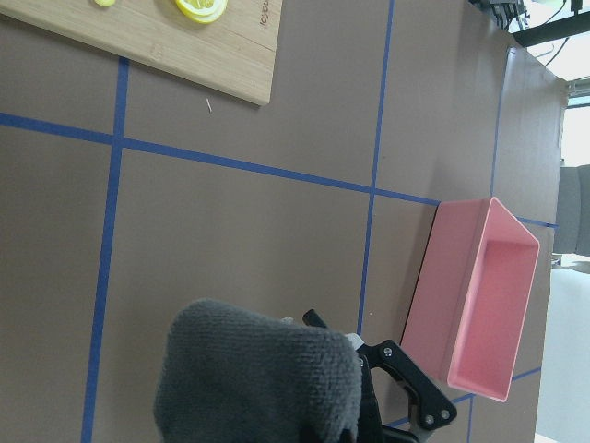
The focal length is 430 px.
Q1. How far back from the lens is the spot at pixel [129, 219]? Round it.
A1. It's roughly 43 centimetres from the lens.

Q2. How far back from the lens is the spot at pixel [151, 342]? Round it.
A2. It's roughly 45 centimetres from the lens.

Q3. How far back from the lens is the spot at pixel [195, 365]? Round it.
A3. It's roughly 17 centimetres from the lens.

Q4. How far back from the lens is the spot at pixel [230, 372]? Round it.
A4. It's roughly 16 centimetres from the lens.

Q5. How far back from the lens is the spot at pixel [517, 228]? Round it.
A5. It's roughly 82 centimetres from the lens.

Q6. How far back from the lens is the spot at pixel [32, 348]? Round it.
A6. It's roughly 38 centimetres from the lens.

